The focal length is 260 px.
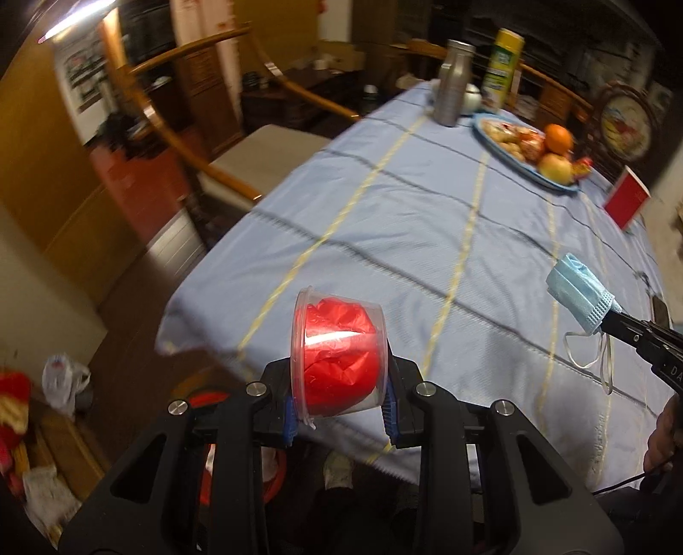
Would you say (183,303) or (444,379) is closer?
(444,379)

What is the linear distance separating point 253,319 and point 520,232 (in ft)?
1.232

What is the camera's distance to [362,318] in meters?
0.096

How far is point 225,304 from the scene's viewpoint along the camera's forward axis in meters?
0.235

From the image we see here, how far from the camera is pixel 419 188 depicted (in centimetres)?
35.6

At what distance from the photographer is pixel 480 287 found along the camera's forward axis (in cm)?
27.2

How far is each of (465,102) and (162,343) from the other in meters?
0.775

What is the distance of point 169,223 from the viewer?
1.401 m

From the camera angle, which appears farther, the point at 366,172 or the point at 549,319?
the point at 366,172

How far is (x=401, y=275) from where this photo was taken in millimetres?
275

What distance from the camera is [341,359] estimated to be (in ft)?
0.278

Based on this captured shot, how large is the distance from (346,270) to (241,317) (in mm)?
115

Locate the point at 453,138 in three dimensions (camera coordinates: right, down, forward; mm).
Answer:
(232, -282, 462)

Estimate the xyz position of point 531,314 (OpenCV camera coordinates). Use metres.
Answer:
(0.229, 0.050, 0.255)

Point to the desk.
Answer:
(427, 239)

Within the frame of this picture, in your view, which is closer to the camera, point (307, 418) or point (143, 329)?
point (307, 418)

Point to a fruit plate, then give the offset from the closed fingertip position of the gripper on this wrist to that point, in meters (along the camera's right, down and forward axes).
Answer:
(529, 170), offset (0.375, -0.239, 0.267)

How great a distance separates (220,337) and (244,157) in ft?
2.587

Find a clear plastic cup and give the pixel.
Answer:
(339, 354)

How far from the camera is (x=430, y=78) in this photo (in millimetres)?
1675
